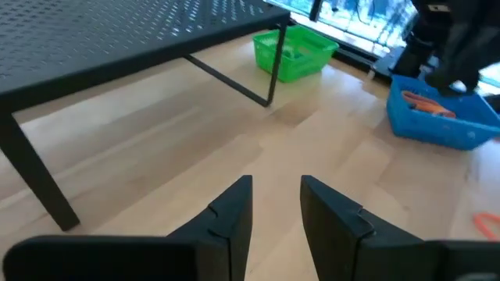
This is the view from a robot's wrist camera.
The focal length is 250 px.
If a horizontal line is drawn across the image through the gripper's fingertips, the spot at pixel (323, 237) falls below it.
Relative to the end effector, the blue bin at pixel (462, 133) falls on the right.
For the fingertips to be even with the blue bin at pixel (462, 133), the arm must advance 269 mm.
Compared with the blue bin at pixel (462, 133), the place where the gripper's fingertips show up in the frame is lower.
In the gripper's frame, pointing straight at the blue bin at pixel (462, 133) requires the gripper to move down.
